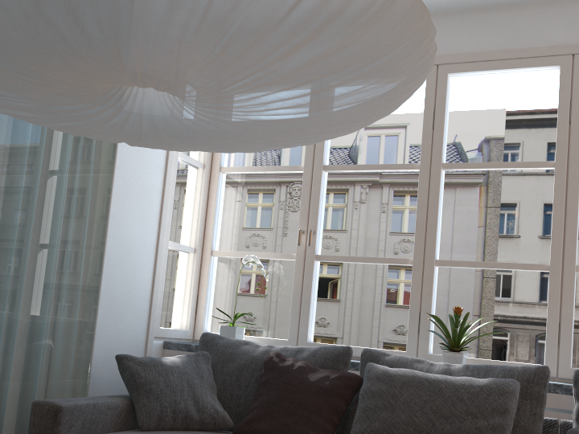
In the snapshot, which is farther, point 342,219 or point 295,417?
point 342,219

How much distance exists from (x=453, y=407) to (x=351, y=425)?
49 cm

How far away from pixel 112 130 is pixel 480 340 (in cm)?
5766

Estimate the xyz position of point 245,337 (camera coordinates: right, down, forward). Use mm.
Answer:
(-260, 717, 4173)

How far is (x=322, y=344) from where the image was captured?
3.98m

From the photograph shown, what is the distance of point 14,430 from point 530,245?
5785 cm

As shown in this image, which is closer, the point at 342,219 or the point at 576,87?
the point at 576,87

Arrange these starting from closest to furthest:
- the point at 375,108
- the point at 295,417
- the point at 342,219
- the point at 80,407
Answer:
the point at 375,108 < the point at 80,407 < the point at 295,417 < the point at 342,219

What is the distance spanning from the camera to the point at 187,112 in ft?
6.28

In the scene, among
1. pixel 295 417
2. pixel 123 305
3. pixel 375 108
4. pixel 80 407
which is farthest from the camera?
pixel 123 305

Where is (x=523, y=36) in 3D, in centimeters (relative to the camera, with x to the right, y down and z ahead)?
(124, -95, 389)

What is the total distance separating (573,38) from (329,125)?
2.38 metres

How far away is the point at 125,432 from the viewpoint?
2935 millimetres

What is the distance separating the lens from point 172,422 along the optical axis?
307 cm

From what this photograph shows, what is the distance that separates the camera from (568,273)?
356 centimetres

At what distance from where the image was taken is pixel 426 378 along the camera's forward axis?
9.84 feet

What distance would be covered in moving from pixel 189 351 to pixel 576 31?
266 cm

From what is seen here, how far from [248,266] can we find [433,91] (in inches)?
56.1

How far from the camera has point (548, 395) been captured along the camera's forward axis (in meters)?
3.20

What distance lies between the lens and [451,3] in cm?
400

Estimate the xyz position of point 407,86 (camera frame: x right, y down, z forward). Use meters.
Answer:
(0.29, -0.32, 1.80)

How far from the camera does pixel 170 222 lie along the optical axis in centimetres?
406

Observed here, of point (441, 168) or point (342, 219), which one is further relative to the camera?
point (342, 219)
